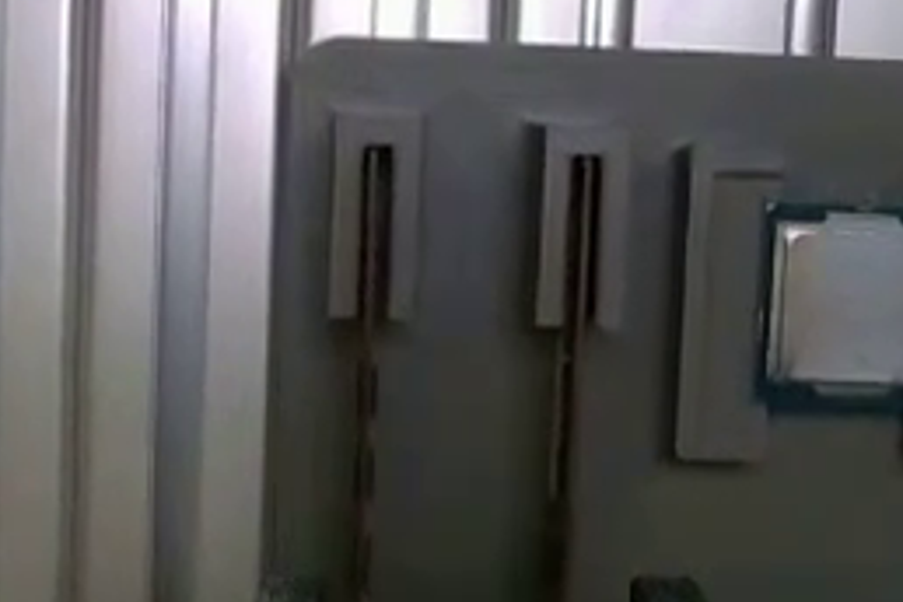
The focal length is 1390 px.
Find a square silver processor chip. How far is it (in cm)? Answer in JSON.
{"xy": [855, 278], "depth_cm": 25.1}
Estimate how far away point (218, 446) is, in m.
0.271
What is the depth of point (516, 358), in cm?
26.1
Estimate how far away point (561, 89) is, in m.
0.257
